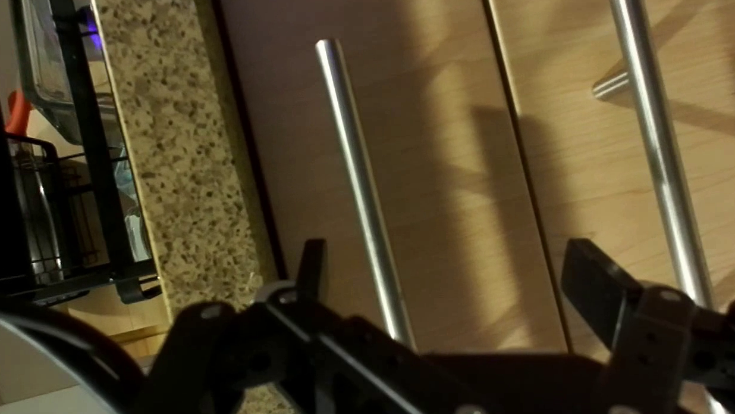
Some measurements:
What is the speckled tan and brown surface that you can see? It is the edge of a stone-look countertop.
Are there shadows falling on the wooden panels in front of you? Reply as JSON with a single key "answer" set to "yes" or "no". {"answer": "yes"}
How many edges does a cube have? A cube has twelve edges.
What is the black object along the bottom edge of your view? Your own gripper
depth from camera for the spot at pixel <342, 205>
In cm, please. Approximately 20.5 cm
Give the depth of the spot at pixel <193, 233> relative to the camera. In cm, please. Approximately 16.9 cm
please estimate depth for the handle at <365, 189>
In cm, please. Approximately 17.4 cm
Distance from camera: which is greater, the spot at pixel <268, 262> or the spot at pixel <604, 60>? The spot at pixel <604, 60>
